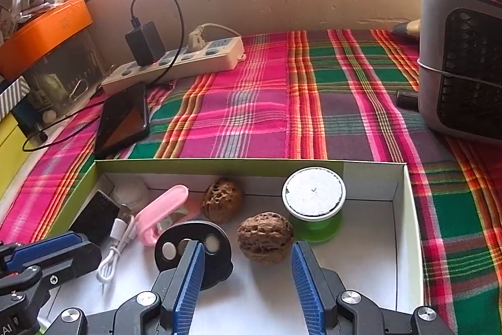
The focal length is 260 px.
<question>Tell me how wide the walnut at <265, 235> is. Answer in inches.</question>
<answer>1.2 in.</answer>
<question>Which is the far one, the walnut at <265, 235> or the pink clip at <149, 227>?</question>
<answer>The pink clip.</answer>
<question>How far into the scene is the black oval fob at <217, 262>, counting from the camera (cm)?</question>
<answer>14.0 cm.</answer>
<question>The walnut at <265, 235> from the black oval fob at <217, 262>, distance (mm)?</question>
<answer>32 mm.</answer>
